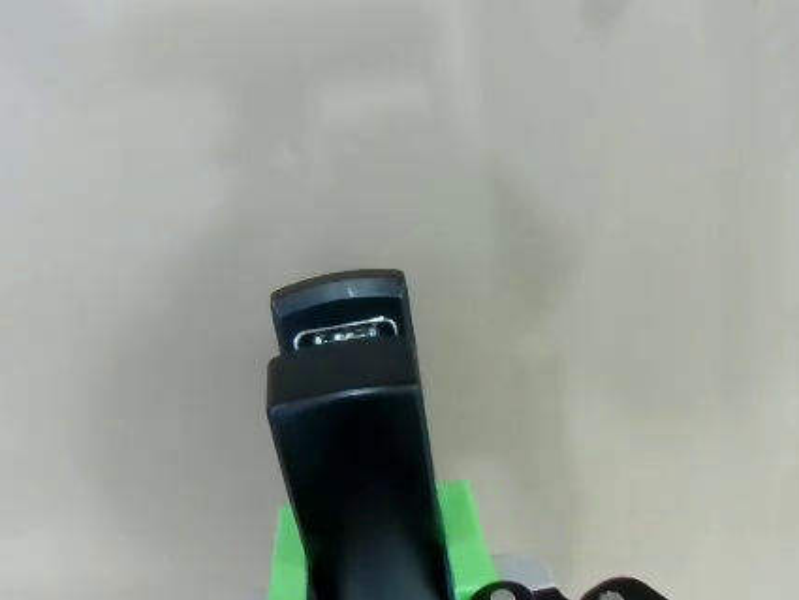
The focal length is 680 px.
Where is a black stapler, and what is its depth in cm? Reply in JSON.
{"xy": [354, 444], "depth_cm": 11.7}
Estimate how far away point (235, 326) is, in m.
0.159
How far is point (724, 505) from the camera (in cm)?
21.3
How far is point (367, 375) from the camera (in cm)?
11.8
